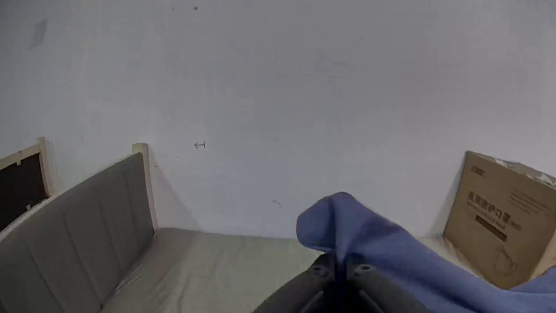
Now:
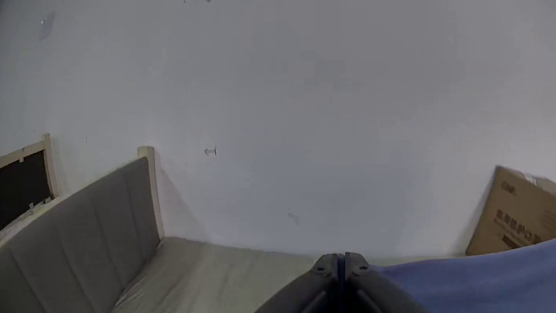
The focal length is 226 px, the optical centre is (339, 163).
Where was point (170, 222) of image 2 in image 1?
[163, 214]
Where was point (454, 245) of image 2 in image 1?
[431, 226]
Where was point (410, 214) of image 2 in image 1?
[385, 197]
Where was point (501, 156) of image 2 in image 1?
[470, 142]
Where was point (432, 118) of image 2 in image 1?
[400, 108]
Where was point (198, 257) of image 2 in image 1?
[191, 244]
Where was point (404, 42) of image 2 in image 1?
[371, 41]
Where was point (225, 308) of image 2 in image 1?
[217, 286]
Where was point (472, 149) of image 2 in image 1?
[441, 136]
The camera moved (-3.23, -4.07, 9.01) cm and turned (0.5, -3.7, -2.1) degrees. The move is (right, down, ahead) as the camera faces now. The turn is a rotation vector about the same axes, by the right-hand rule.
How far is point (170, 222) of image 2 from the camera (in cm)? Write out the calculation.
In image 1: (163, 214)
Lens distortion: too large to triangulate
Depth by eye ≈ 77.1 cm
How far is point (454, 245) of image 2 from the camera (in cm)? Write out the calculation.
In image 1: (431, 226)
Lens distortion: too large to triangulate
Depth by eye ≈ 102.4 cm
